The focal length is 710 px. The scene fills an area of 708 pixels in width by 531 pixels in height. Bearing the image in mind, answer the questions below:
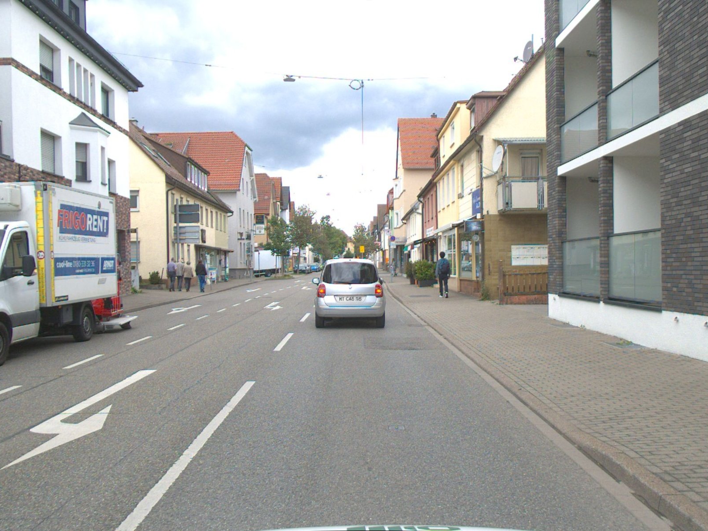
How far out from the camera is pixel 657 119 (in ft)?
37.8

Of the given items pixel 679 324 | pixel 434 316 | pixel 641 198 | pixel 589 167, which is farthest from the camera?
pixel 434 316

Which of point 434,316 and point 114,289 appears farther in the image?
point 434,316

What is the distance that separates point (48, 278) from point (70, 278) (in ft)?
2.44

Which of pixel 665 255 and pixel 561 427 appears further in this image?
pixel 665 255

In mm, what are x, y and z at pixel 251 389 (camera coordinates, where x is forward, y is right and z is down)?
(9086, -1305, 1497)

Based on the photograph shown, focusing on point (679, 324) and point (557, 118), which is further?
point (557, 118)

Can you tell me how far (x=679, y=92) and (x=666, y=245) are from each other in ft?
7.27

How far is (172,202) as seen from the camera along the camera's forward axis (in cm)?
4193

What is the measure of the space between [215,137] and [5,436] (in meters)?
67.8

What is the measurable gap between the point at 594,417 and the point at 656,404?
861 millimetres

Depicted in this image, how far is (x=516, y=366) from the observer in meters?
10.6

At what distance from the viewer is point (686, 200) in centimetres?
1042

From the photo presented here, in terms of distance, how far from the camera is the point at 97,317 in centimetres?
1595

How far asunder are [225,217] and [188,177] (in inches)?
508

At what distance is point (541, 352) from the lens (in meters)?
11.8

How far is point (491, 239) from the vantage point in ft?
84.9

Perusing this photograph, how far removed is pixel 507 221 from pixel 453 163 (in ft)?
23.7

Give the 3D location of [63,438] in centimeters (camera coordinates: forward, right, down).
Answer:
(658, -265, 150)

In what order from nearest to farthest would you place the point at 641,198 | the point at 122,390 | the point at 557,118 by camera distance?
the point at 122,390, the point at 641,198, the point at 557,118

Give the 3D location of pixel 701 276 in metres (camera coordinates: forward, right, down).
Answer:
(10.03, 4.91, 0.15)

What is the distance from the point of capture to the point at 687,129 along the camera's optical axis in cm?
1033

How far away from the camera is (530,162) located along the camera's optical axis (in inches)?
1032
